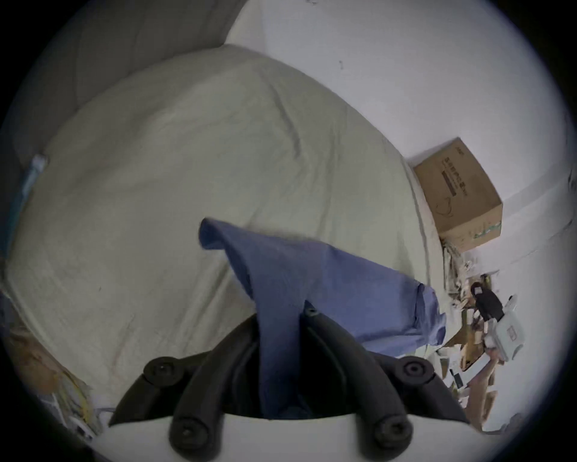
* **extra camera distance the point at (375,149) compared to the point at (218,149):** 38.5 cm
* **the point at (384,98) vs the point at (389,145) farther:** the point at (389,145)
* **the point at (435,214) distance from lens:** 81.1 cm
* **3D distance between the point at (384,98) and the point at (320,249):** 103.0 cm
